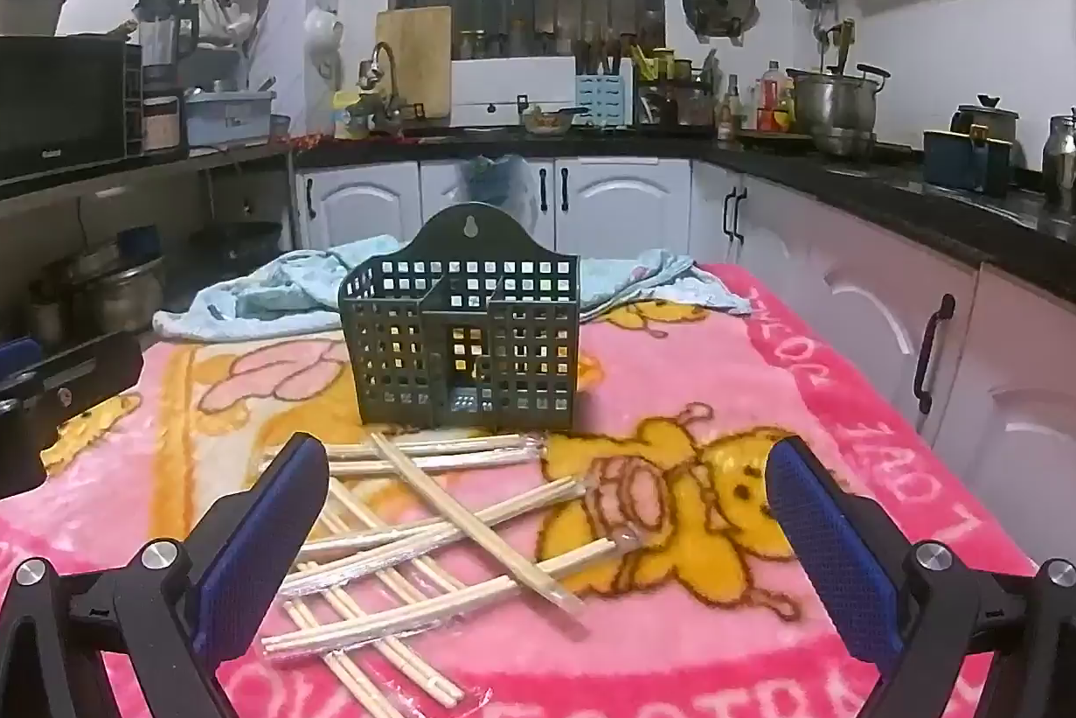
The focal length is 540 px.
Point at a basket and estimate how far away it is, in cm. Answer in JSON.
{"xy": [458, 324], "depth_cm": 37.3}
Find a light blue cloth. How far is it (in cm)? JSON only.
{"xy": [288, 296], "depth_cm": 62.4}
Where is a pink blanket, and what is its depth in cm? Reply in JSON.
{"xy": [711, 687], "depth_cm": 18.1}
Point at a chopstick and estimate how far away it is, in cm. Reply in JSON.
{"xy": [424, 485], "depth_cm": 31.1}
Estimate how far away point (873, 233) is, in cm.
56.8
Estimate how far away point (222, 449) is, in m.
0.35
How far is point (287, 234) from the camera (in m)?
1.61
